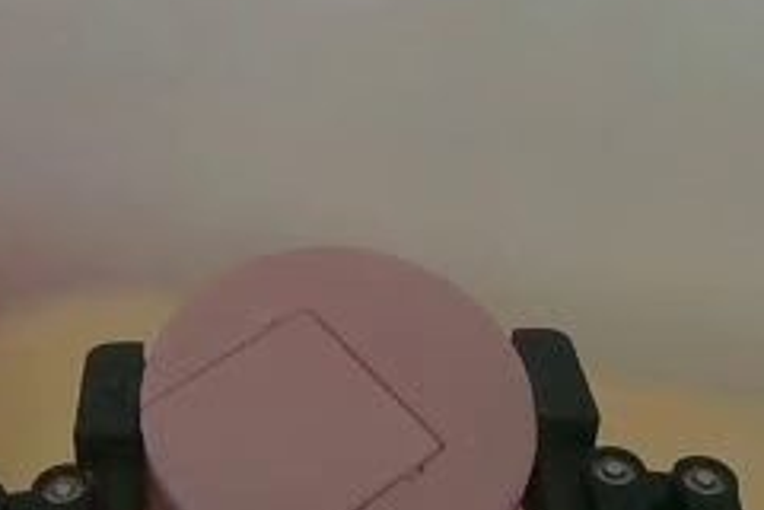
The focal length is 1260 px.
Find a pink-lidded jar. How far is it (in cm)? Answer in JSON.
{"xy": [326, 479], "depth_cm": 14.3}
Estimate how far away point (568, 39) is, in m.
0.347
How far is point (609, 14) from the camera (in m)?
0.341
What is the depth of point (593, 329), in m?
0.388
